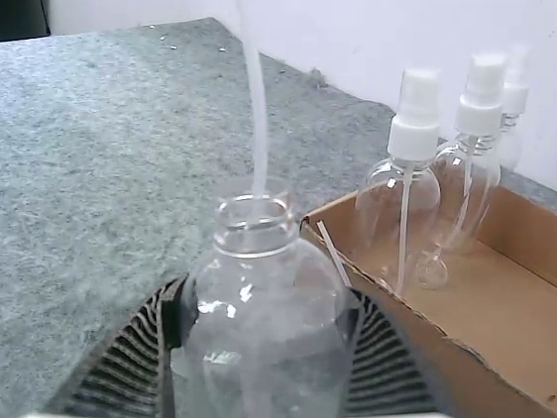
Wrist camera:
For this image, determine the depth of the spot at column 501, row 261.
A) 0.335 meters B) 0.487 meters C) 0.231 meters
A
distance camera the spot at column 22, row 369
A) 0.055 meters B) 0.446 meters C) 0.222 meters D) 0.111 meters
C
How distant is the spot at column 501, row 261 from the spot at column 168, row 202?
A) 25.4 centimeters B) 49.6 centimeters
A
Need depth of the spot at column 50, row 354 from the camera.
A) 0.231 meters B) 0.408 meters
A
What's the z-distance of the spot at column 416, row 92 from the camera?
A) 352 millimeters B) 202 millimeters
B
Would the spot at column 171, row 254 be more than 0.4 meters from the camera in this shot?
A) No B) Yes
A
